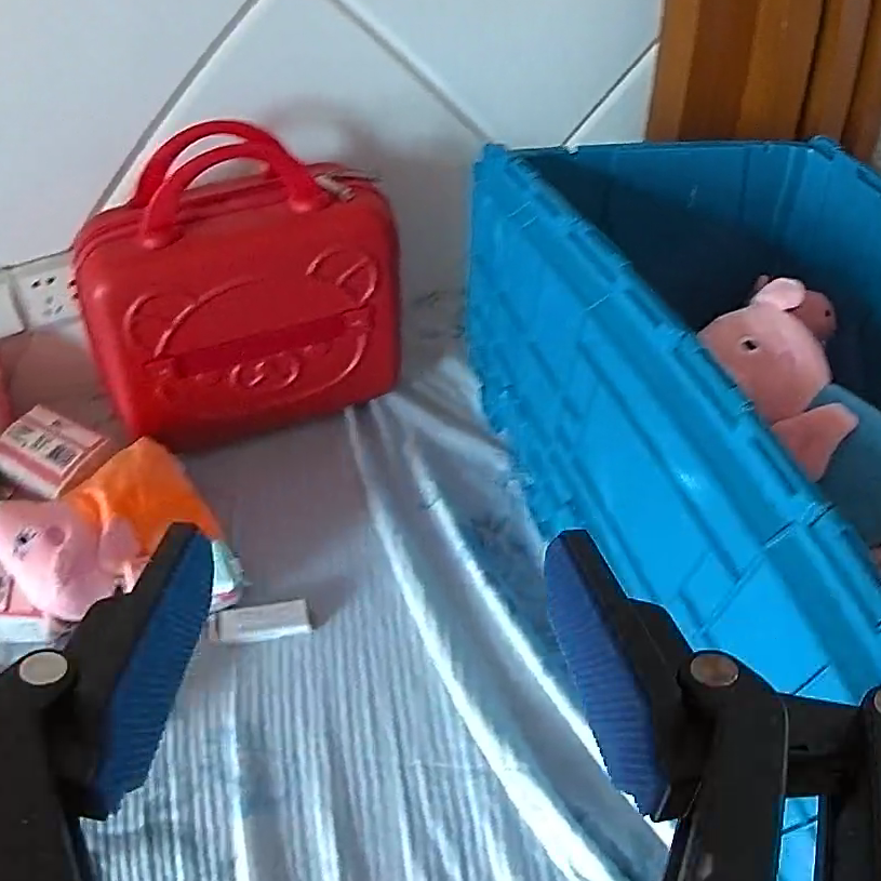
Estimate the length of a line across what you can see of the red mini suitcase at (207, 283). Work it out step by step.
Physical span ≈ 27.9 cm
Opposite edges: (84, 318), (395, 232)
Span in the image = sqrt((395 - 84)^2 + (318 - 232)^2) = 323 px
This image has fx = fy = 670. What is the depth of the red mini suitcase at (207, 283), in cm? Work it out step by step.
Distance = focal length * physical span / span in the image = 670 * 27.9 / 323 = 57.9 cm
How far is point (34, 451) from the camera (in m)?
0.586
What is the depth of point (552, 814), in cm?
37.4
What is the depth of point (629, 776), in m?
0.068
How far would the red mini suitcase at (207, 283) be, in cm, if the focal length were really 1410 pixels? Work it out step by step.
Distance = focal length * physical span / span in the image = 1410 * 27.9 / 323 = 121.8 cm
